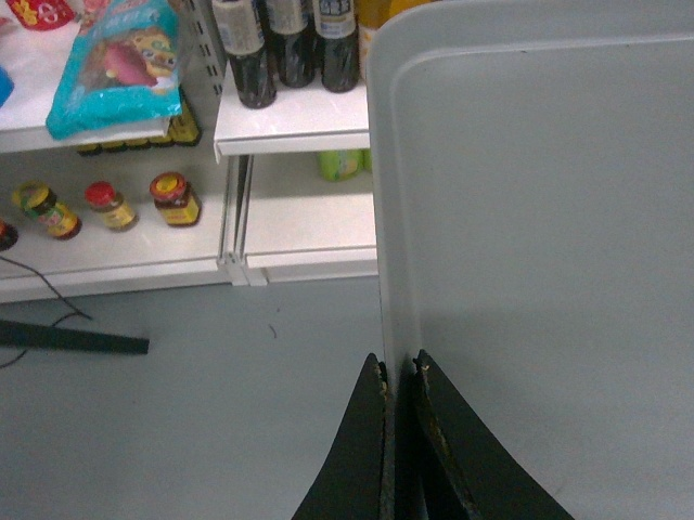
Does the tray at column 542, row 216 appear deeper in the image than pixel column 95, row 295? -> no
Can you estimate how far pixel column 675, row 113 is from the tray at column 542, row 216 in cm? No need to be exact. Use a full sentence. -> Taking depth into account, the tray at column 542, row 216 and pixel column 675, row 113 are 6cm apart.
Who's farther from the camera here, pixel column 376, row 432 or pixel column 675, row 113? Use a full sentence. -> Of pixel column 376, row 432 and pixel column 675, row 113, the more remote from the camera is pixel column 675, row 113.
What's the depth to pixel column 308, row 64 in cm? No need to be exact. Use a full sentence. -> Relative to the camera, pixel column 308, row 64 sits at a depth of 77cm.
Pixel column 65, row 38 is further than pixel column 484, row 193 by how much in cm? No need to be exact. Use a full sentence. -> Subtracting the depth of pixel column 484, row 193 from that of pixel column 65, row 38 gives 69cm.
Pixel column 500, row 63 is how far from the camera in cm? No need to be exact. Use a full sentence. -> Looking through the camera, pixel column 500, row 63 is about 16cm away.
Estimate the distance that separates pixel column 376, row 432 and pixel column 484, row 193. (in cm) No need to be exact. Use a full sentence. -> Going straight from pixel column 376, row 432 to pixel column 484, row 193 covers 9cm.
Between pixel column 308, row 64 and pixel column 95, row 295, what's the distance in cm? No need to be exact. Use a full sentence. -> As the crow flies, pixel column 308, row 64 to pixel column 95, row 295 is 77cm.
